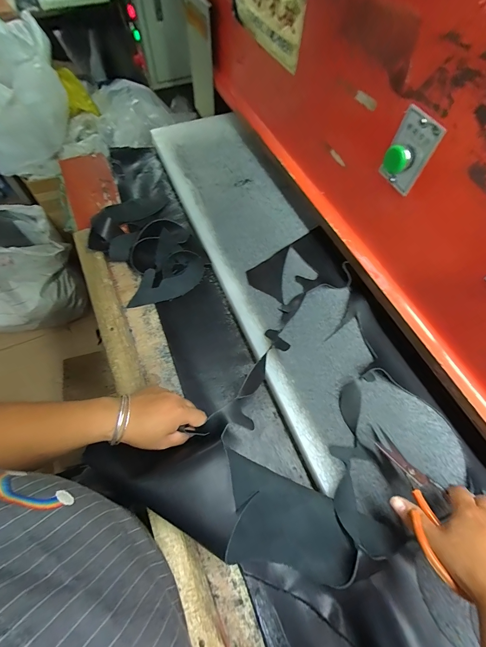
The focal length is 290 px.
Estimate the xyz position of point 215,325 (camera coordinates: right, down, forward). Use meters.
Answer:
(-0.052, 0.004, 0.560)

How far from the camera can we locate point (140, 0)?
1124mm

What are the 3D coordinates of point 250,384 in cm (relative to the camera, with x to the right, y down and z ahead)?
(1.1, 9.2, 44.1)

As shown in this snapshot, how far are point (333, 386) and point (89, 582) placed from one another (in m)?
0.389

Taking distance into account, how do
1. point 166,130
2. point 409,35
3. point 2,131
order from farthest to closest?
point 2,131 > point 166,130 > point 409,35

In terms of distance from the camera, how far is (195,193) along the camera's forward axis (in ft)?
2.206

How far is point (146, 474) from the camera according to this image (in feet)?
1.186

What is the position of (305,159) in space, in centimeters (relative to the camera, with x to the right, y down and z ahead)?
(15.0, -39.5, 70.6)

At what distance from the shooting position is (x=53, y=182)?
1.159 m

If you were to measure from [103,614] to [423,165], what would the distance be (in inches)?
21.25

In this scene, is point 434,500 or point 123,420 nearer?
point 123,420

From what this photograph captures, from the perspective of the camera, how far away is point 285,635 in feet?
1.191

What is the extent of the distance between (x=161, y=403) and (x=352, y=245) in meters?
0.421

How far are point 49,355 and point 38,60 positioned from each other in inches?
43.71

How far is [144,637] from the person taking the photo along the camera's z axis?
0.195 m

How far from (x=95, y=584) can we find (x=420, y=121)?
1.816 feet

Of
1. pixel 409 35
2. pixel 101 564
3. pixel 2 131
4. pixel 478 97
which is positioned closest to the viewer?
pixel 101 564

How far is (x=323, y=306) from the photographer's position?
21.85 inches

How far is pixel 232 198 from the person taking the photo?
67.9cm

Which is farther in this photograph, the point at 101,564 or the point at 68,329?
the point at 68,329

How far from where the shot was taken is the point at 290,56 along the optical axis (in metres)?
0.534

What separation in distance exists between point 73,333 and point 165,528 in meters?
1.366

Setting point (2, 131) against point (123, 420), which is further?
point (2, 131)
